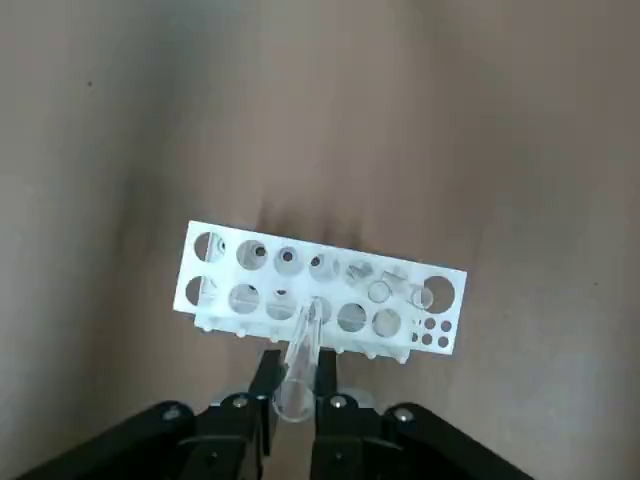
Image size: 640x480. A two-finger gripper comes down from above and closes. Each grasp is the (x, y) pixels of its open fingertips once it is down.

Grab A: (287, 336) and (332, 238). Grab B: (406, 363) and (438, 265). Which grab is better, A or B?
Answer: A

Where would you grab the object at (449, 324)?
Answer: [[314, 340], [334, 235]]

